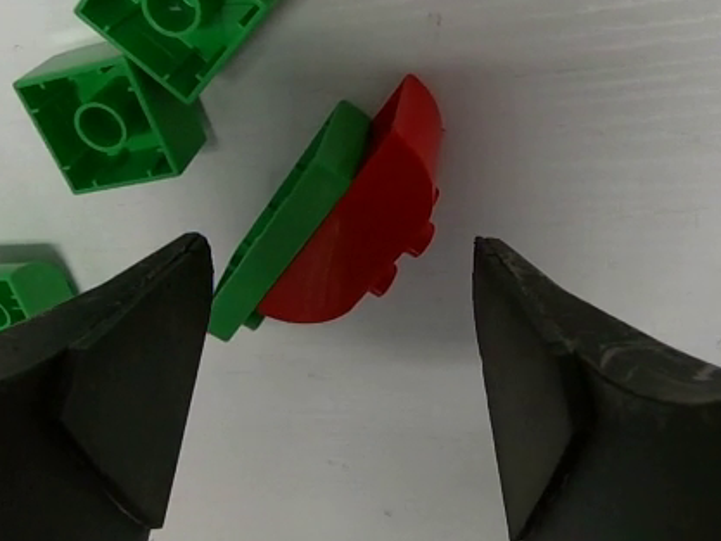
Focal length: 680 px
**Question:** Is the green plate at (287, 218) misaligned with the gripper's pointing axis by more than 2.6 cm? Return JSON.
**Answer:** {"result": false}

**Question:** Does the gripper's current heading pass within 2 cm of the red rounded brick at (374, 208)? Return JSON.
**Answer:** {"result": true}

